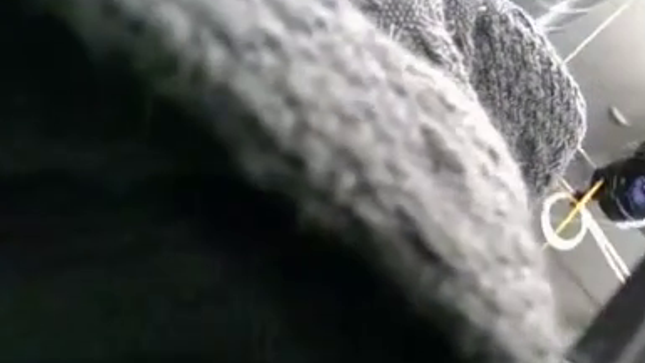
depth of the spot at pixel (295,288)
Tell me briefly. Answer: 0.06 m or so.
depth of the spot at pixel (258,320)
Tell me briefly. Answer: 0.06 m or so.
depth of the spot at pixel (280,298)
Tell me briefly. Answer: 0.06 m or so.
depth of the spot at pixel (250,353)
Tell me briefly. Answer: 0.06 m or so.
depth of the spot at pixel (337,338)
Tell me briefly. Answer: 0.06 m or so.
